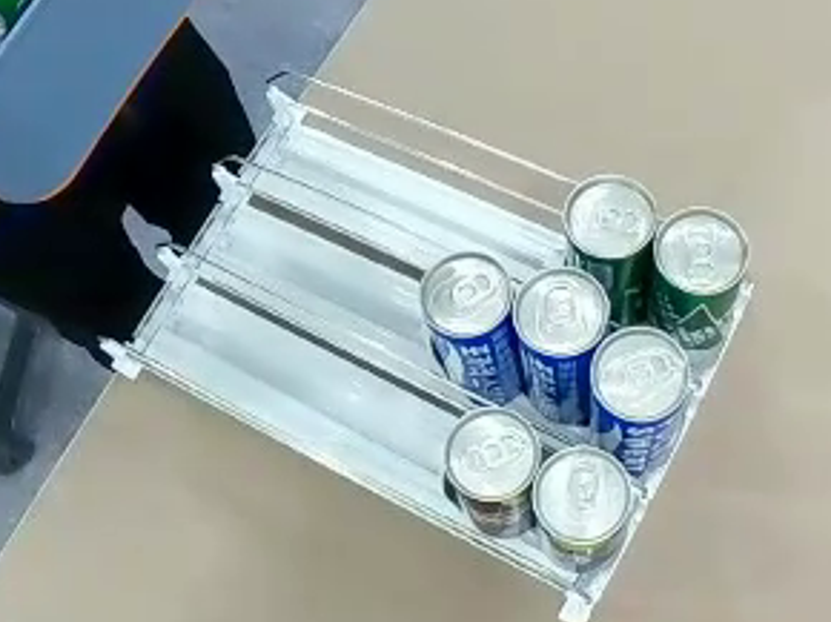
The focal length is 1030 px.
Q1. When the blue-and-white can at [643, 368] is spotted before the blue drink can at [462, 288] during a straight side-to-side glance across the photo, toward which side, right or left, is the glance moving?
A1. left

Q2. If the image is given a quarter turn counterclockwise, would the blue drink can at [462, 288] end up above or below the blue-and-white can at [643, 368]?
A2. below

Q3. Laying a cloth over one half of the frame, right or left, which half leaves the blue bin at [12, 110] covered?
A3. left

